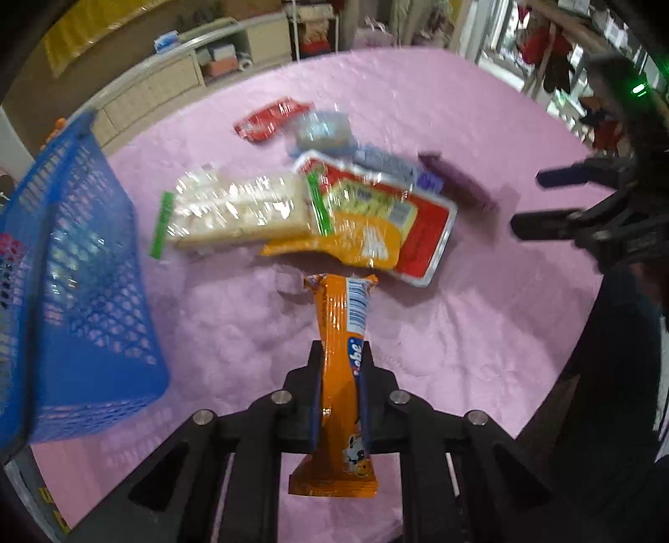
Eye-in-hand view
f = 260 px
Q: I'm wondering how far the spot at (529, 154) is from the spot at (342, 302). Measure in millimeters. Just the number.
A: 299
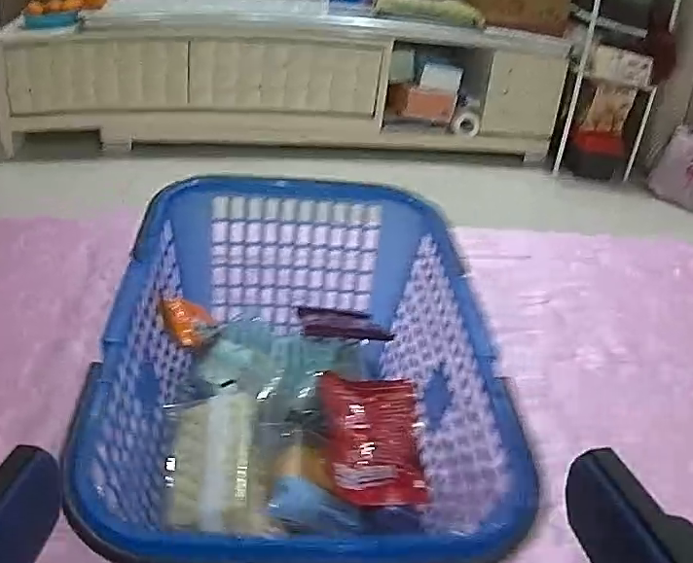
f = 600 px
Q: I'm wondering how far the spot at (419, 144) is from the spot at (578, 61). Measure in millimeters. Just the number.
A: 502
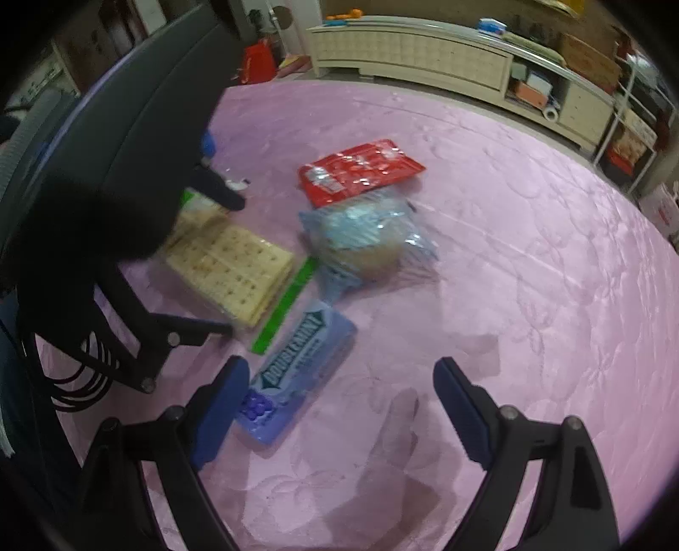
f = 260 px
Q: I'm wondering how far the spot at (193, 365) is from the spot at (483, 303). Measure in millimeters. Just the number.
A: 164
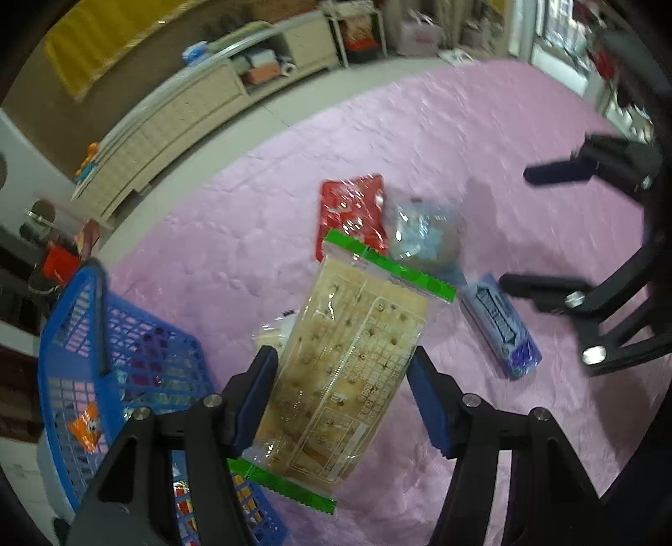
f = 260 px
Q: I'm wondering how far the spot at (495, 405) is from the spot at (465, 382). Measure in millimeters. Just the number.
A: 31
